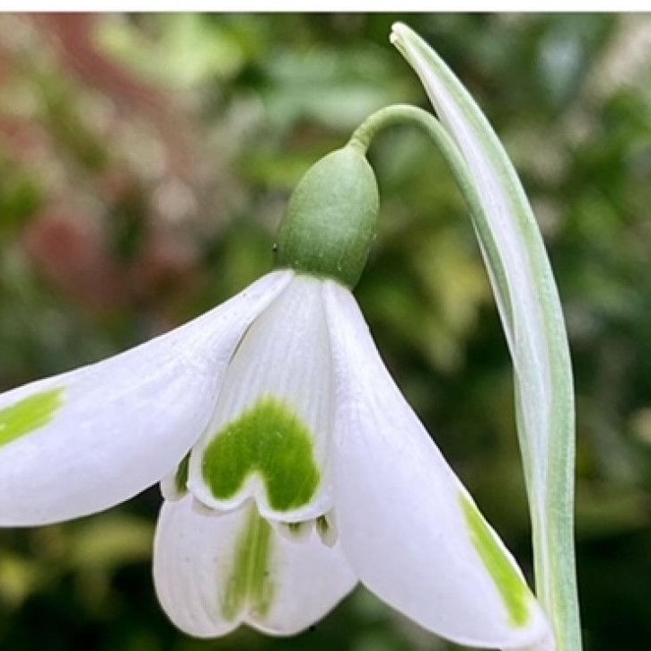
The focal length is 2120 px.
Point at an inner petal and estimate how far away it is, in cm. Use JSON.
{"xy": [273, 414], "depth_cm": 12.5}
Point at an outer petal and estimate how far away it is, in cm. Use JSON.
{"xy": [83, 427], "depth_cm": 12.1}
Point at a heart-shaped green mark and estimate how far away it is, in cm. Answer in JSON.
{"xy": [264, 456], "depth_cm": 12.5}
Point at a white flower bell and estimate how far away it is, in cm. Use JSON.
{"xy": [256, 456], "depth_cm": 12.5}
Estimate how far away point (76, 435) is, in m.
0.121
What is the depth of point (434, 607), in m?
0.115
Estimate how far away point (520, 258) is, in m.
0.127
